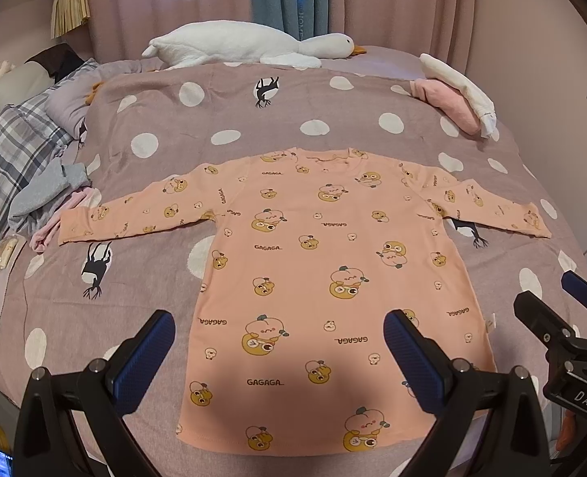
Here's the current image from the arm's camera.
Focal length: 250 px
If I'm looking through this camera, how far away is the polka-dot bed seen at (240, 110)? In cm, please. 54.2 centimeters
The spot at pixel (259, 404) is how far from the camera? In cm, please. 19.4 centimeters
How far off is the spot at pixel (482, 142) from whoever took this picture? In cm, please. 52.7 centimeters
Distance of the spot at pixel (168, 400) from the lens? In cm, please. 18.8 centimeters
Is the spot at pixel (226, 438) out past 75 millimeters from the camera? yes
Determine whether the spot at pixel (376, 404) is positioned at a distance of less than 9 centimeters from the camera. no
